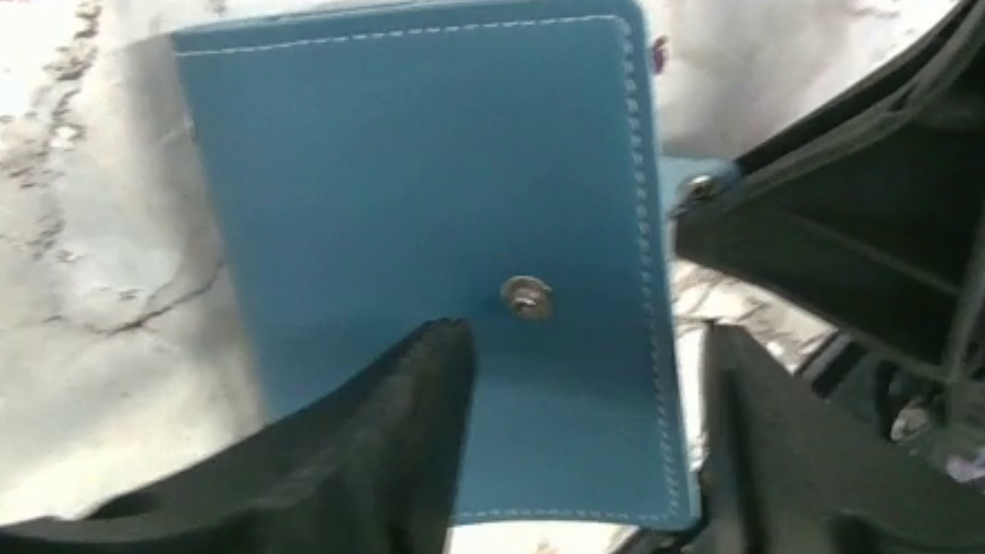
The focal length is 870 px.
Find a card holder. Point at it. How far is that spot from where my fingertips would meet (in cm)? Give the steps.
Where the fingertips would meet: at (583, 344), depth ≈ 14.9 cm
Card holder: at (421, 161), depth ≈ 14.5 cm
Forward = object depth - fingertip depth = 14.5 - 14.9 = -0.4 cm
Right of the fingertips ≈ -2.7 cm
Down from the fingertips ≈ -3.1 cm
Straight-line distance = sqrt(forward^2 + right^2 + down^2) = sqrt((-0.4)^2 + (-2.7)^2 + (-3.1)^2) = 4.1 cm
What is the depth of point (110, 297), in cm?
15.2
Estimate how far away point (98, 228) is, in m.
0.148
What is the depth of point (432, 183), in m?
0.146
